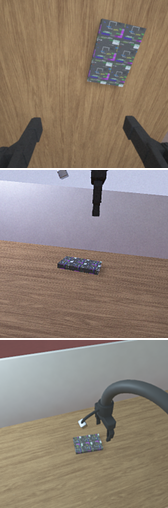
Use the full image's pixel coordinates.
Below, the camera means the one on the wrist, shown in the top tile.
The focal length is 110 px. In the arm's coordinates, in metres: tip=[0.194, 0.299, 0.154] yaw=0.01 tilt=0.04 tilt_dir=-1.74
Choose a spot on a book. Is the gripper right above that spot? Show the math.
Book: at (114, 52)
Spot straight below the gripper: (79, 68)
Gap right in the image ≈ 0.098 m
Gap up in the image ≈ 0.052 m
Image right, in the arm's axes = (cos(yaw), sin(yaw)) = (cos(0.01), sin(0.01)) = (1.000, 0.010)
Image up, in the arm's axes = (-sin(yaw), cos(yaw)) = (-0.010, 1.000)
Move = gap right * image right + gap up * image up = 0.098 * (1.000, 0.010) + 0.052 * (-0.010, 1.000) = (0.097, 0.053) m
Goal = tip + move = (0.194, 0.299) + (0.097, 0.053) = (0.291, 0.352) m
Distance to move = sqrt(0.097^2 + 0.053^2) = 0.111 m
Lined up (within 0.02 m)? 0.111 >= 0.02, so no
